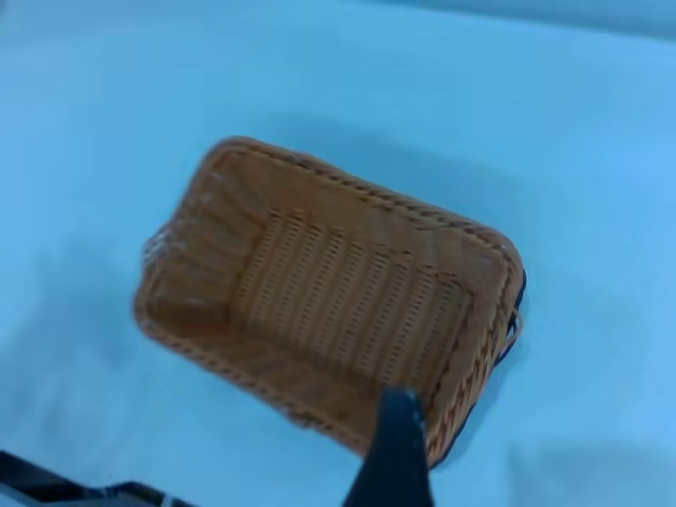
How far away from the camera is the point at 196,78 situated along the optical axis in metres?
0.788

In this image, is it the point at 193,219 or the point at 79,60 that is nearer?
the point at 193,219

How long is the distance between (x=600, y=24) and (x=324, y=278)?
1.282 feet

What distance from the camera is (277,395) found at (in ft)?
1.673

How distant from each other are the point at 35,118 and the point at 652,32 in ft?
2.408

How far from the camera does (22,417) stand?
0.721m

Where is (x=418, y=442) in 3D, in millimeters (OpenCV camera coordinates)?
(14, 29, 104)

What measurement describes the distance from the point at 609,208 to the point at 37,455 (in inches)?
25.38

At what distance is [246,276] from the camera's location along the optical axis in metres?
0.667

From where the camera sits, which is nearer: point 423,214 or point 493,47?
point 423,214

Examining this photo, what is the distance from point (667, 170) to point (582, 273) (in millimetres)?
126

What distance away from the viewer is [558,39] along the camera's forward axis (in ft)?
2.220

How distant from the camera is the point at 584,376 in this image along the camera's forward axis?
57.9 cm

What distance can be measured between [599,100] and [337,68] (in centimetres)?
28.3

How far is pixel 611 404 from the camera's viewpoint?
567 mm

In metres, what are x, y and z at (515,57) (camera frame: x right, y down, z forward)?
(0.194, -0.213, 0.684)

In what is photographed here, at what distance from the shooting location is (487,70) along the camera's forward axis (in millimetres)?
688

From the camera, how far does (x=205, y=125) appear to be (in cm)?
76.7

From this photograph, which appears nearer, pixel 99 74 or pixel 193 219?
pixel 193 219

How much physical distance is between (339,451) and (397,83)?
1.298ft

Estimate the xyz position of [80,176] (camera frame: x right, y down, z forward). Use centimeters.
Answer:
(-30.8, -10.1, 79.4)
